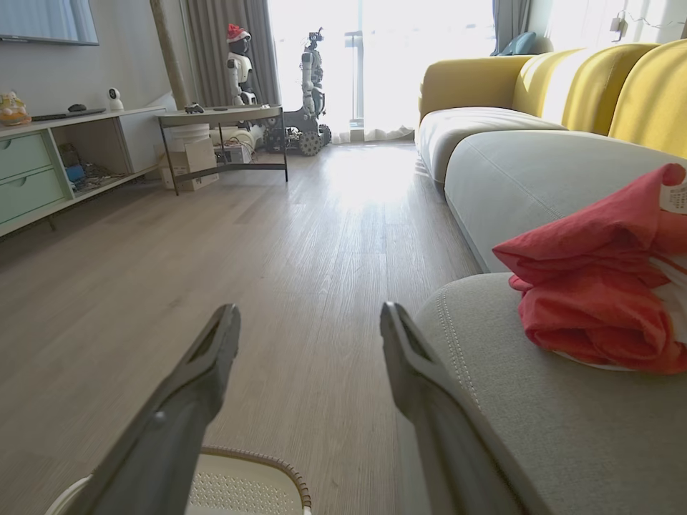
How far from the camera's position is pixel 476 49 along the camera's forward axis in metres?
3.399

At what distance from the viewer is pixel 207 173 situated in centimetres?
237.2

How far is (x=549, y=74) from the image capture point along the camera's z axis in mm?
1988

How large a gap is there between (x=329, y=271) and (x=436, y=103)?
6.643ft

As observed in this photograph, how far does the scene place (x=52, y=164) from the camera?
4.898 ft

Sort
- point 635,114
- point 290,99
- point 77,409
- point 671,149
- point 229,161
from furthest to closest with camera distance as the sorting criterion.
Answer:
1. point 290,99
2. point 229,161
3. point 635,114
4. point 671,149
5. point 77,409

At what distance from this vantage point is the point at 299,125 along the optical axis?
330.1cm

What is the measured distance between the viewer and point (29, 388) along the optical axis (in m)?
0.759

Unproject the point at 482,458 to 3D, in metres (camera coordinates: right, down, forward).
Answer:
(0.024, 0.036, 0.065)

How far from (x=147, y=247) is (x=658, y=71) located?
198.6 centimetres

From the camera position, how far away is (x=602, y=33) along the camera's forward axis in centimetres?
208.8

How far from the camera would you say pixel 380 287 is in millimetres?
1136

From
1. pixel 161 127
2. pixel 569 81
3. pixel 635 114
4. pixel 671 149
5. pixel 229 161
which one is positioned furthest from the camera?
pixel 229 161

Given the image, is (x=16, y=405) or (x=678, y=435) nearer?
(x=678, y=435)

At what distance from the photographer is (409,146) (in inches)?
133.52

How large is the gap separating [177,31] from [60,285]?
299.4cm

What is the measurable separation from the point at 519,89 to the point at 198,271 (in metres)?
2.318

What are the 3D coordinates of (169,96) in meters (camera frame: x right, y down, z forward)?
(-1.467, -1.362, 2.871)

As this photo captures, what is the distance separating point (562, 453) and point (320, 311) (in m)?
0.797

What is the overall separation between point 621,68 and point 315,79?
2.292m

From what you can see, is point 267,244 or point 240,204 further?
point 240,204

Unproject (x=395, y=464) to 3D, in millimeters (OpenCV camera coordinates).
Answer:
(85, 347, 606)

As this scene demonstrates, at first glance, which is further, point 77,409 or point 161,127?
point 161,127
